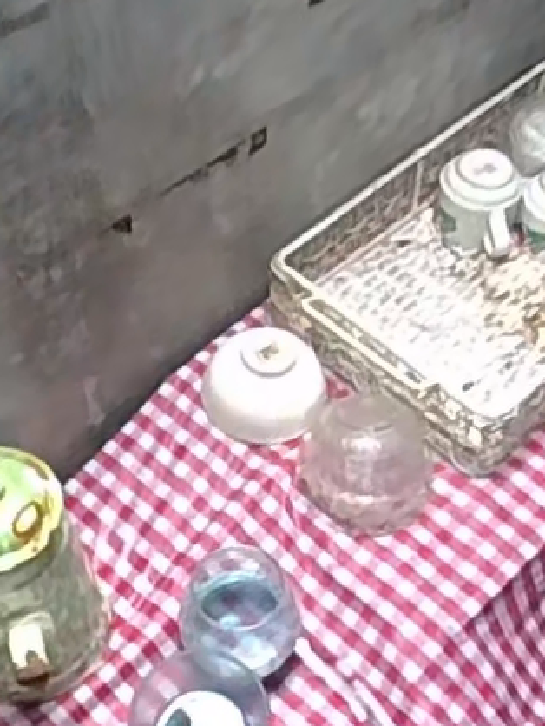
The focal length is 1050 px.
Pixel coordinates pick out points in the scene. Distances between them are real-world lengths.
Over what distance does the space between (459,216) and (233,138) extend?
0.295 meters

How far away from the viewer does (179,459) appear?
36.12 inches

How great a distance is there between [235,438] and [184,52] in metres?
0.330

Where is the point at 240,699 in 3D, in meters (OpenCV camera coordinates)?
(-0.023, 0.243, 0.738)

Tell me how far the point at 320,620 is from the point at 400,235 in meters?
0.431

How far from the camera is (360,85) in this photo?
953mm

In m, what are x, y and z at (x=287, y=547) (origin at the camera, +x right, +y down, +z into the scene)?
(0.012, 0.155, 0.866)

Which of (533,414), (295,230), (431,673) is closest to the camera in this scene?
(431,673)

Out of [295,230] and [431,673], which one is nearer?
[431,673]

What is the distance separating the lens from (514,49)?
110.6 centimetres

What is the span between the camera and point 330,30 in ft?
2.863

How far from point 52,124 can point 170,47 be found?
0.103 metres

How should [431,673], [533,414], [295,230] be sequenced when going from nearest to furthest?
[431,673]
[533,414]
[295,230]

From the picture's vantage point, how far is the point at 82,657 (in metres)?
0.803

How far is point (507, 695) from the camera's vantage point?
82.9 cm

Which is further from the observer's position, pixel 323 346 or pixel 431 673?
pixel 323 346

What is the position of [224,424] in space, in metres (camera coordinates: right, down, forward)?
(-0.043, 0.056, 0.928)

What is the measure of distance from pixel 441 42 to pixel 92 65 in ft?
1.378

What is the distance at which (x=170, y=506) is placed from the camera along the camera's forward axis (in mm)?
893

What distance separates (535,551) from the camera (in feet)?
2.817

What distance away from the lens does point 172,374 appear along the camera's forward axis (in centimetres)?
95.8

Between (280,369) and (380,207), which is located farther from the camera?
(380,207)

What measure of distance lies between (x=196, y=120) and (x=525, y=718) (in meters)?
0.536
